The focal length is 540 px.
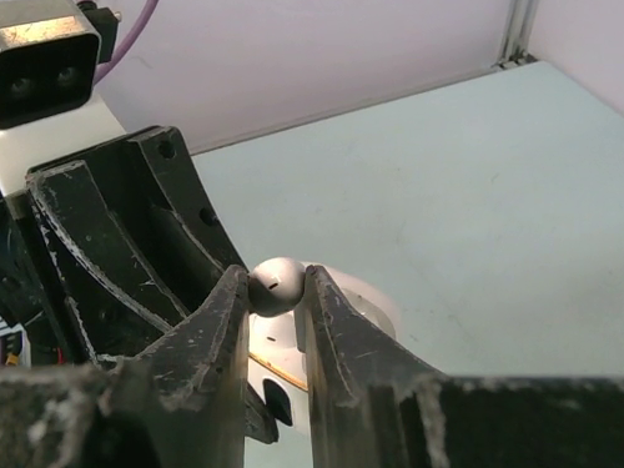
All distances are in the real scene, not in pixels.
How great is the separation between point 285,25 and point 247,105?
13.5cm

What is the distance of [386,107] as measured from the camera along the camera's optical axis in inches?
31.96

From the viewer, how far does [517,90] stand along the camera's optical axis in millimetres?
824

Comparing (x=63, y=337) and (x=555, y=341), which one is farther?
(x=555, y=341)

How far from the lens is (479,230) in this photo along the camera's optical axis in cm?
64.1

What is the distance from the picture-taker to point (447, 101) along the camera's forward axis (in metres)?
0.814

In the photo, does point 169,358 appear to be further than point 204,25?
No

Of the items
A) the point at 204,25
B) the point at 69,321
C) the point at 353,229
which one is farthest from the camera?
the point at 204,25

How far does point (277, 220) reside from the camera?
0.664 meters

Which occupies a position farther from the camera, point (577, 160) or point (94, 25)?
point (577, 160)

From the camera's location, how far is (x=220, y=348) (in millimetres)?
90

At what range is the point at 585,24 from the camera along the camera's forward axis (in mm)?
789

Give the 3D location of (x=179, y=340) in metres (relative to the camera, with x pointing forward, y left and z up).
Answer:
(0.093, 0.023, -0.018)

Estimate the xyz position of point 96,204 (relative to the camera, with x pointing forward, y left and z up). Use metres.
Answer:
(0.193, 0.080, 0.011)

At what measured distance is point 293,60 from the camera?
0.799m

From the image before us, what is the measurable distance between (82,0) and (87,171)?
7.4 centimetres

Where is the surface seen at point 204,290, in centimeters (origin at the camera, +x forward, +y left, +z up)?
(21.4, 4.4, -2.2)

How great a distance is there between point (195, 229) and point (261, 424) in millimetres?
79

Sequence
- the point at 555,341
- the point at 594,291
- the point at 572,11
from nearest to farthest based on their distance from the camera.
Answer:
the point at 555,341, the point at 594,291, the point at 572,11

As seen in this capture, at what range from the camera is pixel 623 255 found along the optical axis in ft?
1.995

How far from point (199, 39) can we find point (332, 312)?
69.4cm

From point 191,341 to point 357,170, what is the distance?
641 millimetres
